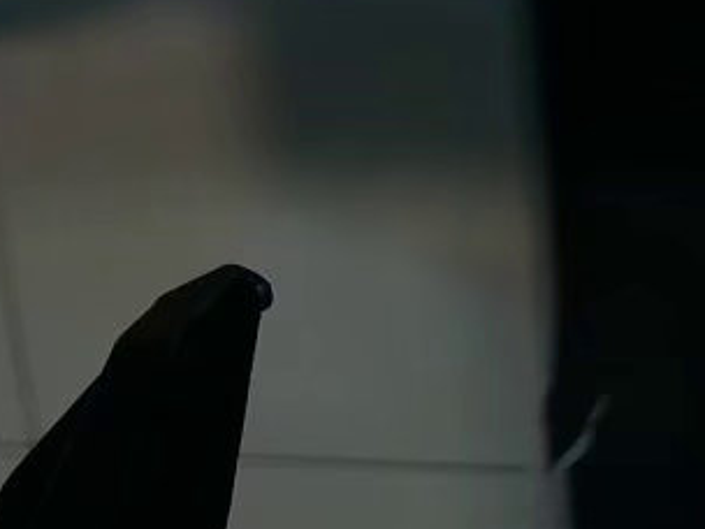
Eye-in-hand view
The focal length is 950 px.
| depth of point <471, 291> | 68.7 centimeters |
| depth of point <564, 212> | 64.8 centimeters |
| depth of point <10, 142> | 77.4 centimeters |
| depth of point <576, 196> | 64.2 centimeters |
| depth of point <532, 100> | 63.3 centimeters |
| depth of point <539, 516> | 72.4 centimeters |
